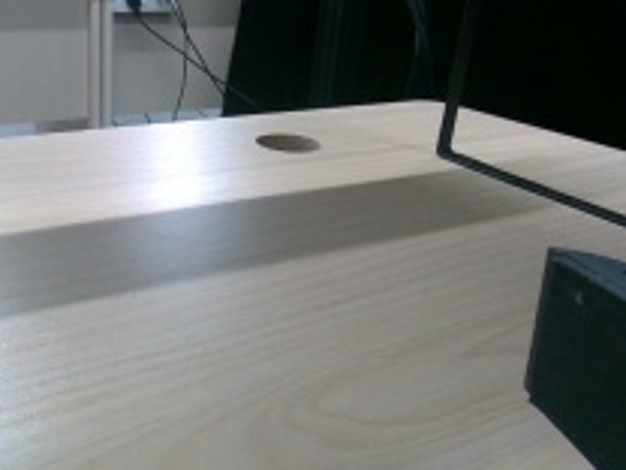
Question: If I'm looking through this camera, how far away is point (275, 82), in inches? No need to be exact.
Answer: 53 inches

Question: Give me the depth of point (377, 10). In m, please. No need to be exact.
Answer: 1.24 meters

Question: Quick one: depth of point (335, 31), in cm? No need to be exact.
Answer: 121 centimeters

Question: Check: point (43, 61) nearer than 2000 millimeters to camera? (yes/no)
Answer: yes

